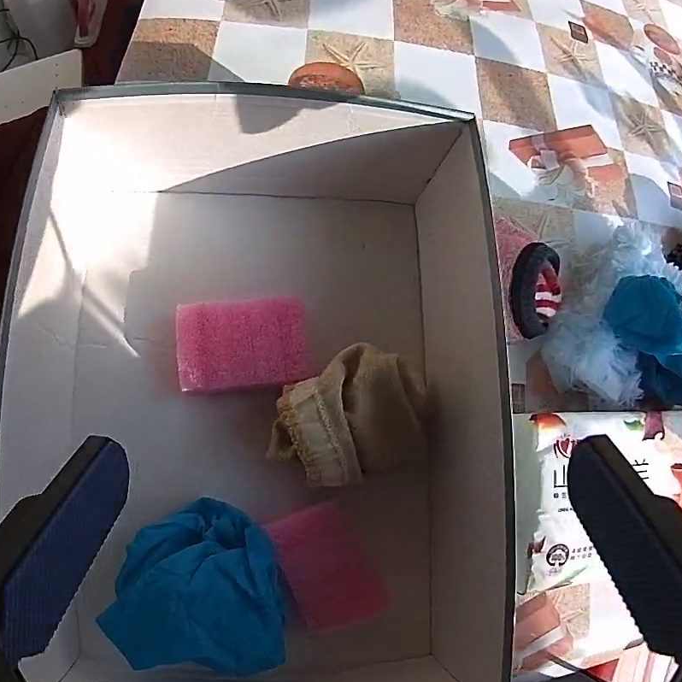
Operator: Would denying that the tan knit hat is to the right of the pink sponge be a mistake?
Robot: yes
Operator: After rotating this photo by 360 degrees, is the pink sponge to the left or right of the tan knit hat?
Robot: left
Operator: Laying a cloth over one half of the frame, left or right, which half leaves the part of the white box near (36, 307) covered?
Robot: left
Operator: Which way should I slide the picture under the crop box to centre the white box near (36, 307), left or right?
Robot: right
